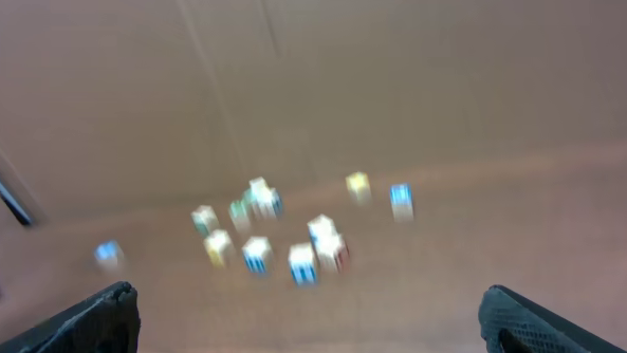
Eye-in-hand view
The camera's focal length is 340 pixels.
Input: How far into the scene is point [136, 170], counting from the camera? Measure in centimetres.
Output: 77.9 centimetres
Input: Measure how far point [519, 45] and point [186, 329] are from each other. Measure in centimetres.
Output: 62.8 centimetres
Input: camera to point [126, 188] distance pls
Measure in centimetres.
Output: 81.3 centimetres
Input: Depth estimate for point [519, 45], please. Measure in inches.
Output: 20.7 inches
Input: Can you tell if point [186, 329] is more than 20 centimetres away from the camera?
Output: Yep
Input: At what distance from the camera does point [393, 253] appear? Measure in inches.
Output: 17.9 inches
